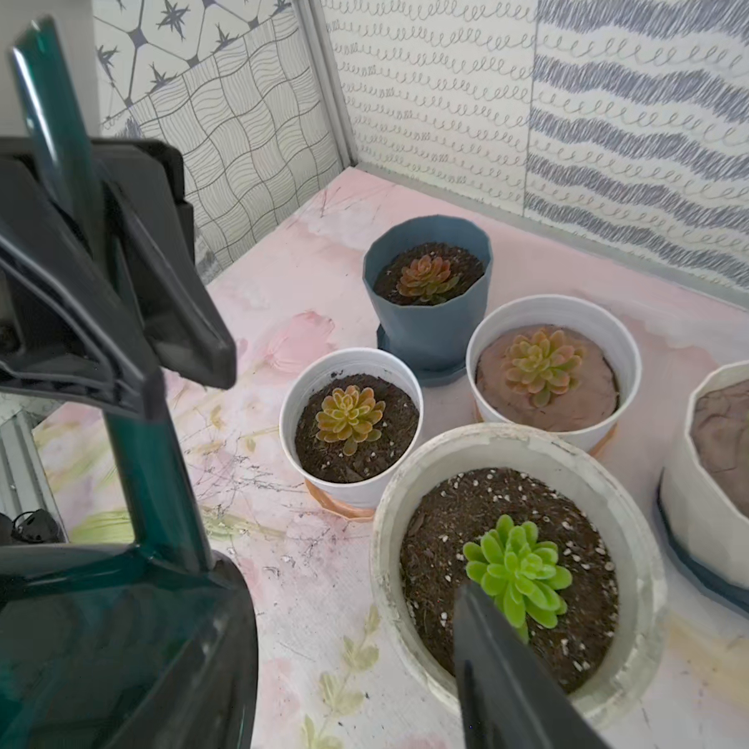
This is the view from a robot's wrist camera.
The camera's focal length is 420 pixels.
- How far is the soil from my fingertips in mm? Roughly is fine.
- roughly 229 mm
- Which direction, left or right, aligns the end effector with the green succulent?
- right
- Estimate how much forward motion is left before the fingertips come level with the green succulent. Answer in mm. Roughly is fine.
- roughly 115 mm
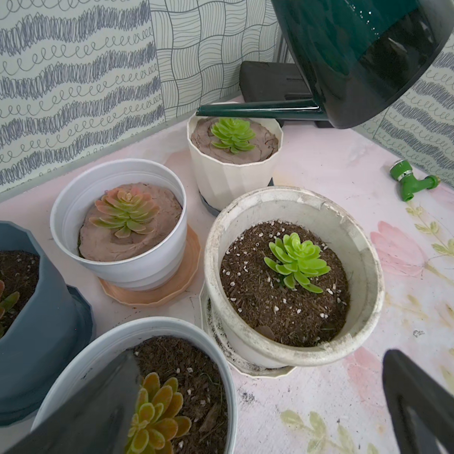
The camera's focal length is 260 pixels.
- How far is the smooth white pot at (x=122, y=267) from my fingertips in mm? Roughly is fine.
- roughly 188 mm
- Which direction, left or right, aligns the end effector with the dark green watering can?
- right
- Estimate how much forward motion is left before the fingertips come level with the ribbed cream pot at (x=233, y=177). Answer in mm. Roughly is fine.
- roughly 257 mm
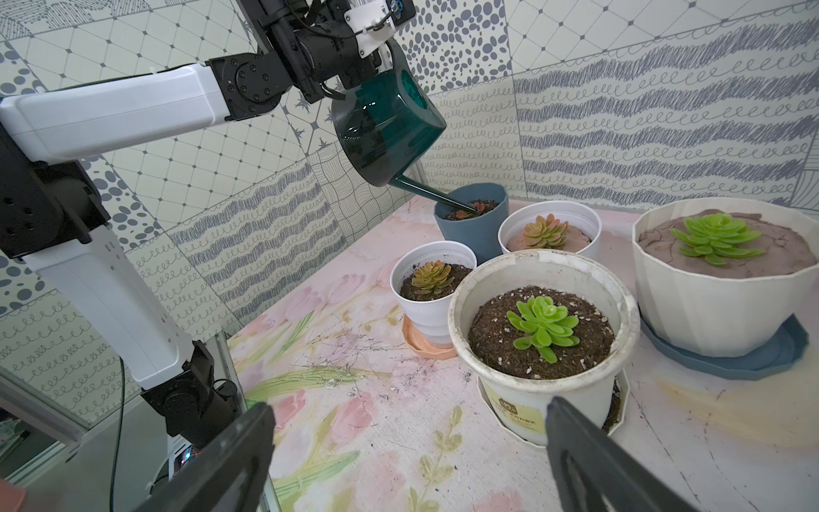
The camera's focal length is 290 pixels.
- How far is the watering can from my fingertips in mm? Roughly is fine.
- roughly 427 mm
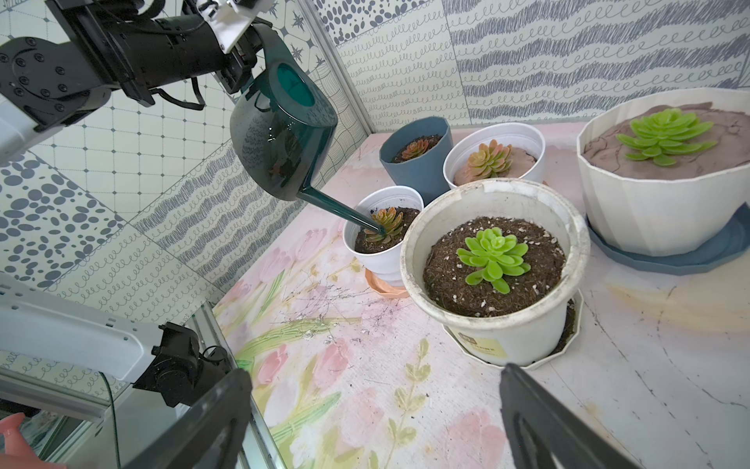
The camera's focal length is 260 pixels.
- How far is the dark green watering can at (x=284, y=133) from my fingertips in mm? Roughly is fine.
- roughly 314 mm
